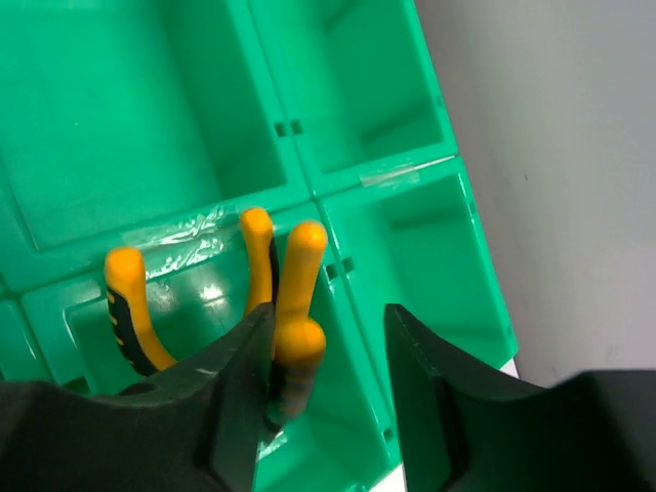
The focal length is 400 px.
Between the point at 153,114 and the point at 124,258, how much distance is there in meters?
0.129

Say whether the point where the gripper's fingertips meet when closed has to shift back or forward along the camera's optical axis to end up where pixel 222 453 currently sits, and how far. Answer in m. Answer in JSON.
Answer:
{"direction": "back", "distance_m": 0.073}

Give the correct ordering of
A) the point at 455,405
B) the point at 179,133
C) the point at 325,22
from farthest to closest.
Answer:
1. the point at 325,22
2. the point at 179,133
3. the point at 455,405

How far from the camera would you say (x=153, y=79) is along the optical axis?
0.226 m

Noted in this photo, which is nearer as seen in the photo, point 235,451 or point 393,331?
point 235,451

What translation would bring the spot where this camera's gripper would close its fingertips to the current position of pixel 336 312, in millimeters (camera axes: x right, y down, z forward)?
(4, 7, 46)

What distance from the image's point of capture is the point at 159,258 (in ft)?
0.492

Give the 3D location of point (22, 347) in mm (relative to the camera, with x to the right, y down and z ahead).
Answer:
(-96, 31, 124)

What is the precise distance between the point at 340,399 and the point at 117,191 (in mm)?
162

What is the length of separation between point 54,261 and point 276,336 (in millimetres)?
77

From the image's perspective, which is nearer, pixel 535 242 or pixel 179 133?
pixel 179 133

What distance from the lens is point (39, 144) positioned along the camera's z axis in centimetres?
19.2

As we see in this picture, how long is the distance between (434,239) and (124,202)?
0.198 metres

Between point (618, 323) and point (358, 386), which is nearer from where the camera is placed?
point (358, 386)

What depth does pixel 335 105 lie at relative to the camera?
0.964ft

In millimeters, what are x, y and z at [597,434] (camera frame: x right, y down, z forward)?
(23, 16, 34)

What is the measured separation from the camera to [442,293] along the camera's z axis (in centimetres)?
29.9

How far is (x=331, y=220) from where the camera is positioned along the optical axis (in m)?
0.195

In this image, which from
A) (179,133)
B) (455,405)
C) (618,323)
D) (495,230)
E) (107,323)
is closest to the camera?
(455,405)

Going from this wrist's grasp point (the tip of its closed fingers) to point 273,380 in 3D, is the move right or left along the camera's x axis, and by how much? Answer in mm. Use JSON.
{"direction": "left", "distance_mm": 18}

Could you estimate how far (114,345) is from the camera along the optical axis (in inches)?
5.62

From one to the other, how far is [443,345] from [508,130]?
373mm

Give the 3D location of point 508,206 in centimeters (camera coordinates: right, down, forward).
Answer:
(19.0, -4.6, 43.4)

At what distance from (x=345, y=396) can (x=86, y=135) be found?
0.623 feet

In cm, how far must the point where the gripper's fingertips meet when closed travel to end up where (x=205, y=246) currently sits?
5.6

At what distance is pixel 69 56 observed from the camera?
204 mm

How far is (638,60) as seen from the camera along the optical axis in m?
0.314
